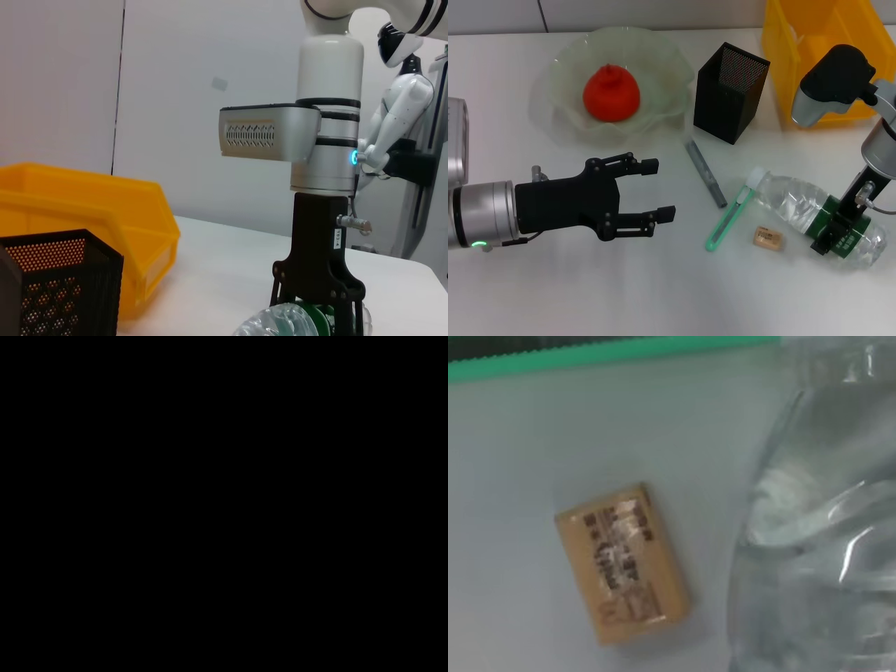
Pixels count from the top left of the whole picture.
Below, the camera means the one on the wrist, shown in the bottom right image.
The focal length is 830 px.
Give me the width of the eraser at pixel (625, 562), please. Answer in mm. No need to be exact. Roughly 23 millimetres.
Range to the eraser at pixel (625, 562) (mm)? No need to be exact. Roughly 188 millimetres.
